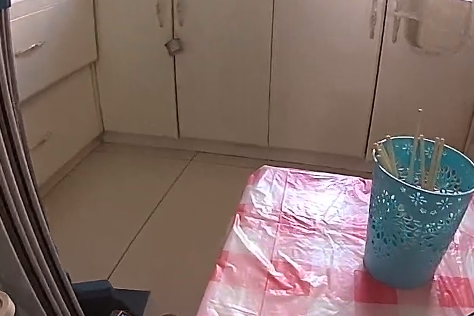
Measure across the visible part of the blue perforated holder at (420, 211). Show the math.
Actual span ~ 11.0 cm
Opposite edges: (371, 192), (454, 234)
Apparent span = sqrt((454 - 371)**2 + (234 - 192)**2) = 93 px
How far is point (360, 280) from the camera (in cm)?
51.2
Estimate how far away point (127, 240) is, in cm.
118.1
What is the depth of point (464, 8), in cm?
101.7
